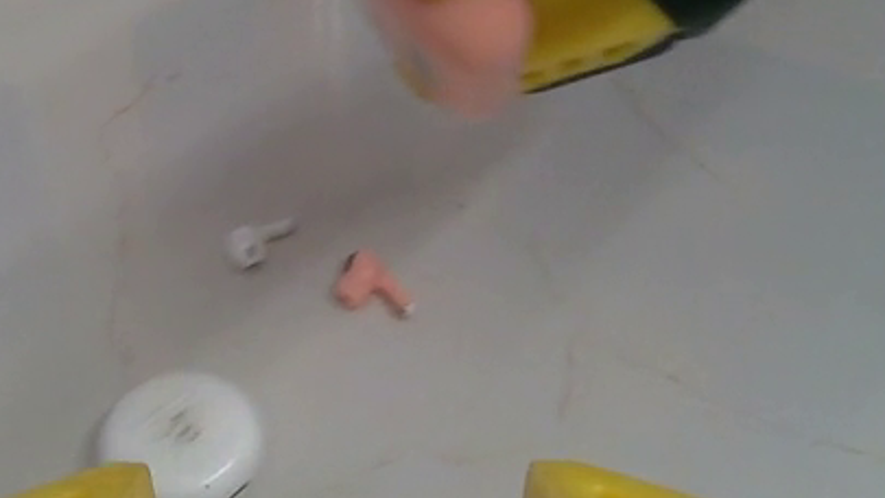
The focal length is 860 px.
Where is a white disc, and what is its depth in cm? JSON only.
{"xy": [184, 427], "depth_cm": 25.3}
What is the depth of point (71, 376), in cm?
29.5
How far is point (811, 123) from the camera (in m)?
0.42
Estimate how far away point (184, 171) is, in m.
0.39
